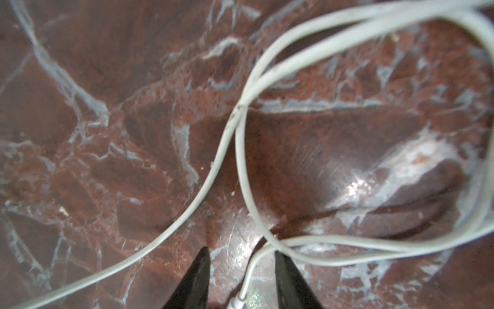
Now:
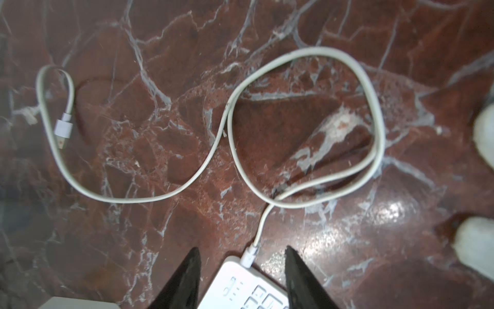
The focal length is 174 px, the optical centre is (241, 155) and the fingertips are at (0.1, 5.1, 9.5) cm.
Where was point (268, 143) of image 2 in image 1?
[291, 184]
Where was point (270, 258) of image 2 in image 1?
out of view
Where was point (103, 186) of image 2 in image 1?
[12, 242]
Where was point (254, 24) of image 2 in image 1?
out of view
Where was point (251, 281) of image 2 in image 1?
out of view
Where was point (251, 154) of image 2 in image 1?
[261, 200]
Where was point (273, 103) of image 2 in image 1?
[302, 119]
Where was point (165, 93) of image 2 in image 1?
[92, 93]
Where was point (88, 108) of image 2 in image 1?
out of view
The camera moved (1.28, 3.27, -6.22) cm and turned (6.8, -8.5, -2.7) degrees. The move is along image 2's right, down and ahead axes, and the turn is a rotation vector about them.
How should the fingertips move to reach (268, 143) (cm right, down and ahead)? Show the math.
Same point in image 1: (291, 184)
Lens distortion: small
With the camera's turn undone = (291, 184) rotated by (-6.8, 8.5, 2.7) degrees = (320, 211)
Parallax in y = 211 − 143 = 68 px
Pixels from centre = 211 − 155 = 56 px
Depth = (focal length × move down − pixels from centre × move ahead) / parallax = (174 × 3.27 − 56 × (-6.22)) / 68 = (568.98 − (-348.32)) / 68 = 917.3 / 68 = 13.5 cm
Right of the camera = (x − centre x) × depth / focal length = (268 − 241) × 13.5 / 174 = 2.1 cm
Down from the camera = (y − centre y) × depth / focal length = (143 − 155) × 13.5 / 174 = -0.9 cm
From the fingertips = (right, down, depth) − fingertips = (2.1, -0.9, 13.5) − (0.1, 5.1, 9.5) = (2.0, -6.0, 4.0) cm
Would the fingertips close on that exact spot? no
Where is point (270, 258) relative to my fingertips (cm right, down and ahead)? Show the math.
Same point in image 1: out of view, so can't triangulate
Depth ≈ 15.6 cm
Right of the camera ≈ 2.6 cm
Down from the camera ≈ 8.6 cm
From the fingertips = (right, down, depth) − fingertips = (2.6, 8.6, 15.6) − (0.1, 5.1, 9.5) = (2.5, 3.5, 6.1) cm
Would the fingertips close on that exact spot? no
